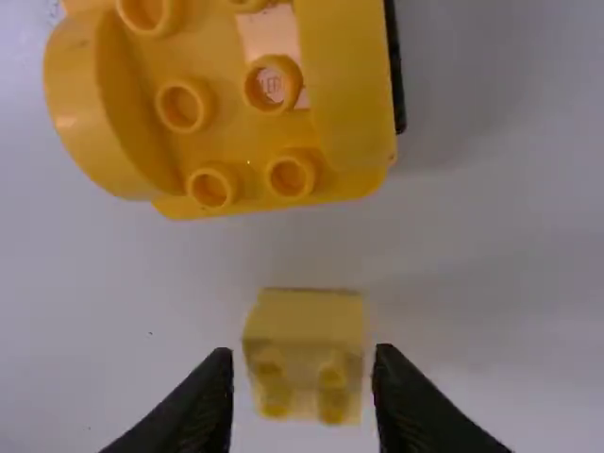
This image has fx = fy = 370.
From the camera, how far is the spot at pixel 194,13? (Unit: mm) 57 mm
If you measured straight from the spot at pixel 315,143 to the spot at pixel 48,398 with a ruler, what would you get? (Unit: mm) 187 mm
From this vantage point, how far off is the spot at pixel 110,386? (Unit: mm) 156 mm
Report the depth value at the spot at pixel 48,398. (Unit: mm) 171 mm
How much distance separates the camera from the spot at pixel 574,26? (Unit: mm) 66 mm
